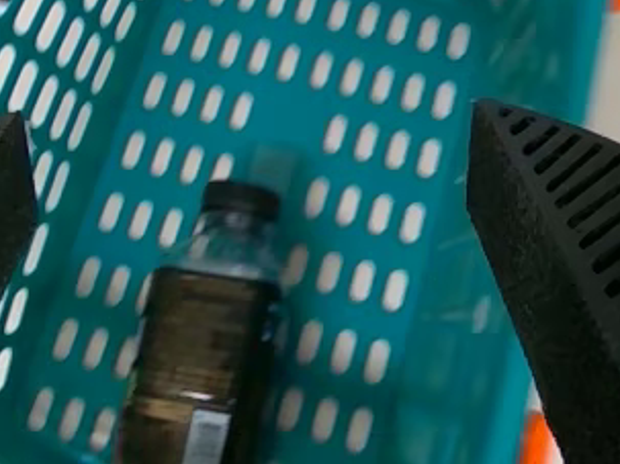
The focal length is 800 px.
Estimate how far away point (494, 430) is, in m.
0.204
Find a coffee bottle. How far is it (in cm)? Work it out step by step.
Pixel: (193, 403)
Edges: (140, 353), (268, 379)
Span in pixels = √((268 − 140)² + (379 − 353)²) = 131 px
Physical span ≈ 6.0 cm
Depth = focal length × physical span ÷ span in pixels = 800 × 6.0 ÷ 131 = 36.6 cm
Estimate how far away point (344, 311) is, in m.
0.431
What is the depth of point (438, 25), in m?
0.470
